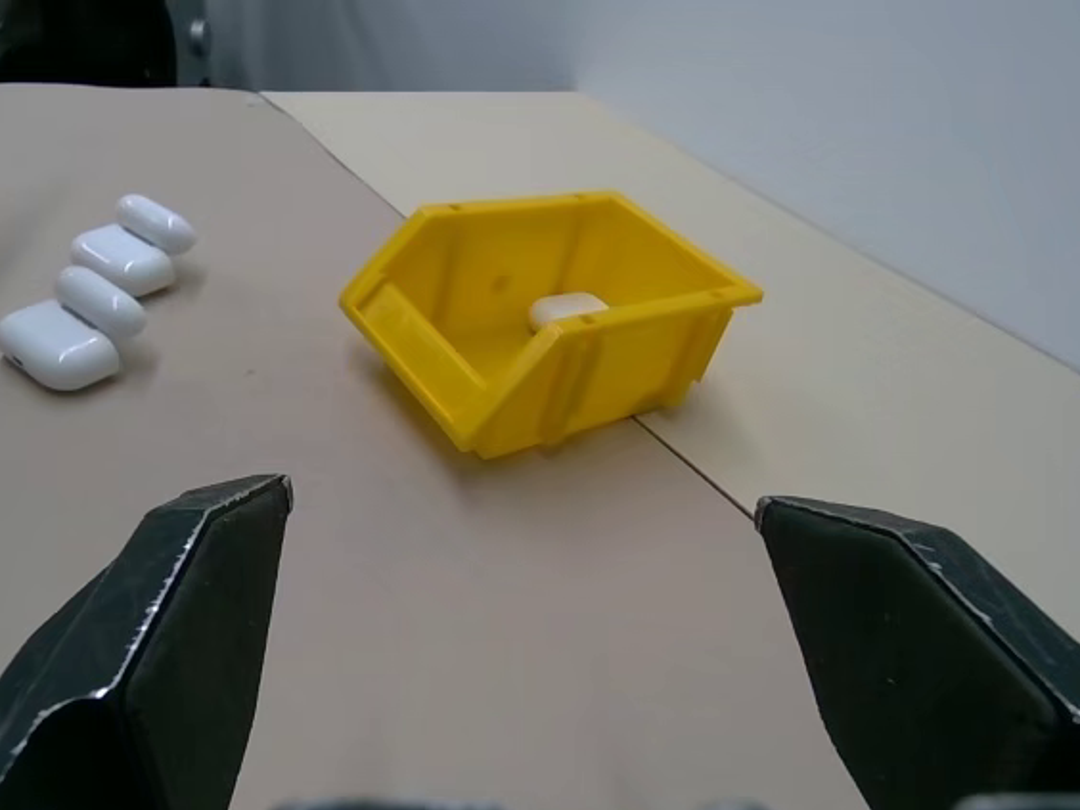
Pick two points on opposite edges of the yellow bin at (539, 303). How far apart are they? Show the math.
Real span ≈ 14.5 cm
Endpoints: (436, 205), (651, 409)
Apparent span = √((651 - 436)² + (409 - 205)²) = 296 px
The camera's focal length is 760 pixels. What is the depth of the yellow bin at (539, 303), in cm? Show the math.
Depth = focal length × real span / apparent span = 760 × 14.5 / 296 = 37.2 cm
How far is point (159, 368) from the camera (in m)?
0.337
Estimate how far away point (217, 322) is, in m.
0.372
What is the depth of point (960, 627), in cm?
6.4
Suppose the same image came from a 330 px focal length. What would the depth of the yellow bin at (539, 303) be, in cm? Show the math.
Depth = focal length × real span / apparent span = 330 × 14.5 / 296 = 16.2 cm
